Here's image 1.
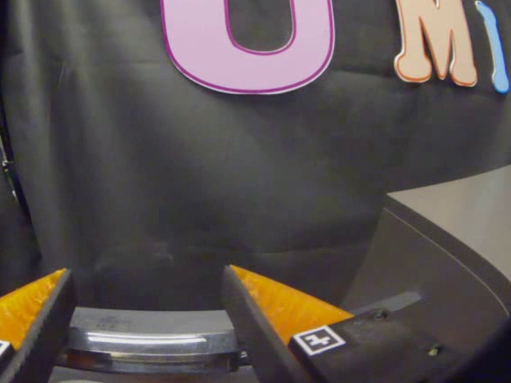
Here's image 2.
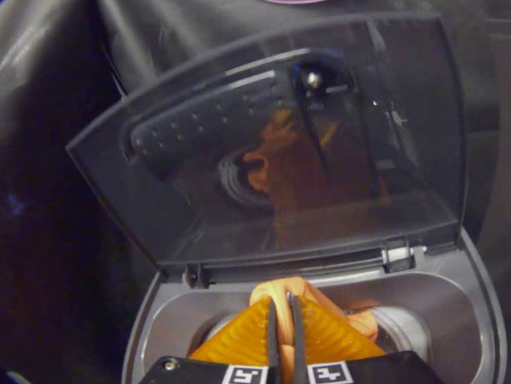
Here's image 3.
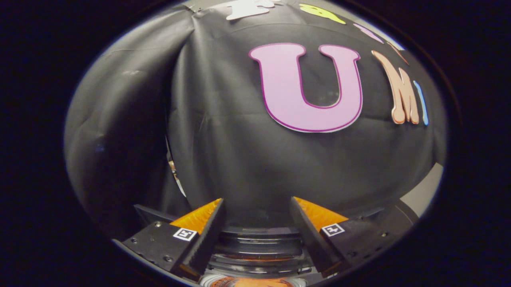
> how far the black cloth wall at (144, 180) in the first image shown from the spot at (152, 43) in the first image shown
225 mm.
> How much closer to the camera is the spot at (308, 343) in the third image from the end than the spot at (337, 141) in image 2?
94 mm.
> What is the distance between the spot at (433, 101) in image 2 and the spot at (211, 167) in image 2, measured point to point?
186 mm.
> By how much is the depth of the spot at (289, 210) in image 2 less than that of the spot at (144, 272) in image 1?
215 mm.
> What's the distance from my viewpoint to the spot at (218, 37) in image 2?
341 mm.
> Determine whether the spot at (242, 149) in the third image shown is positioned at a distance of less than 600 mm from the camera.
Yes.
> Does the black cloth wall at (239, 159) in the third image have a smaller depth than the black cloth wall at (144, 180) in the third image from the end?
Yes.
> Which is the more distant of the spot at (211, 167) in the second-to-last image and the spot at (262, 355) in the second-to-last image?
The spot at (211, 167) in the second-to-last image.
